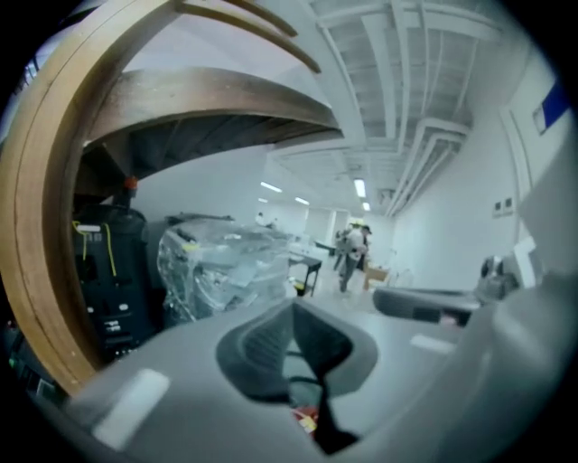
Range to the spot at pixel (163, 216)?

I'd say 1.08 m.

Depth reading at the spot at pixel (221, 174)?

Approximately 1.55 m.

Can you tell me which is farther away, the spot at pixel (258, 157) or the spot at pixel (336, 148)?

The spot at pixel (258, 157), it's more distant.

Work out how far the spot at pixel (217, 188) is from the camera's viewpoint.

It's about 1.55 m away.

Is the camera more than 1.7 m away from the spot at pixel (395, 196)? Yes or no?

yes

Roughly how far is the spot at pixel (395, 196) from the spot at pixel (221, 174) in the actual scene?

They're about 3.60 m apart.

Give the depth of the spot at pixel (255, 208) relative to the camera.

2.21 m.

